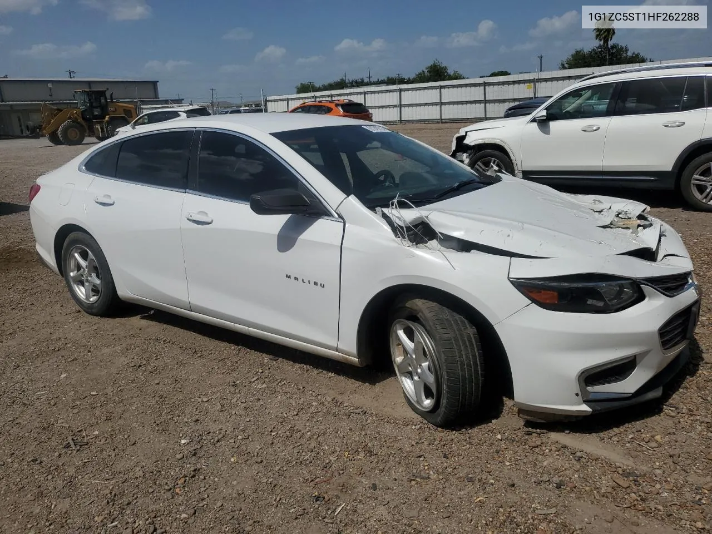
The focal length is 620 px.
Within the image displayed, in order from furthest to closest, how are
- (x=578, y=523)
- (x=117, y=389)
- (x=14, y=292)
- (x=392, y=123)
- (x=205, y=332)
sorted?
(x=392, y=123), (x=14, y=292), (x=205, y=332), (x=117, y=389), (x=578, y=523)

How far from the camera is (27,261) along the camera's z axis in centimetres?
712

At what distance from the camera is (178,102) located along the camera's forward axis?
169 ft

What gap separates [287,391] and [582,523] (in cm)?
185

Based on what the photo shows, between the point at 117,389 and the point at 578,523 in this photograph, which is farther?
the point at 117,389

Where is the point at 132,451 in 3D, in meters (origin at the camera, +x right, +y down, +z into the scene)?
(-1.17, 0.96, 3.21)

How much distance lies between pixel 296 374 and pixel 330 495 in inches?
50.0

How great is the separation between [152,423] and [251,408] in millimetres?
550

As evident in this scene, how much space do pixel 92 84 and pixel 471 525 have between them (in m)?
68.7

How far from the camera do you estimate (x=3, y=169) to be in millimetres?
18781

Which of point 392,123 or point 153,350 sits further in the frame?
point 392,123

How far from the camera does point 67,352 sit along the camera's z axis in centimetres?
452

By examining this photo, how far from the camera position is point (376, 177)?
3.87m

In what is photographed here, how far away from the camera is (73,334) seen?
485 centimetres

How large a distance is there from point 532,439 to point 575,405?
0.34 meters

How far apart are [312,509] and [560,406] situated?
4.03ft

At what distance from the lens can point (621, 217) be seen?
359 centimetres

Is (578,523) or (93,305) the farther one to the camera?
(93,305)

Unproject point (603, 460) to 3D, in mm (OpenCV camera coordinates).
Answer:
(1152, 901, 2877)

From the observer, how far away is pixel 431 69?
6725 cm

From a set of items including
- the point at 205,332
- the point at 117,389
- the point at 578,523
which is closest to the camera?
the point at 578,523

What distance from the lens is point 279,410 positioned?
140 inches

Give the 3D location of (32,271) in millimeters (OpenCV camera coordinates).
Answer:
(-3509, 45, 6699)
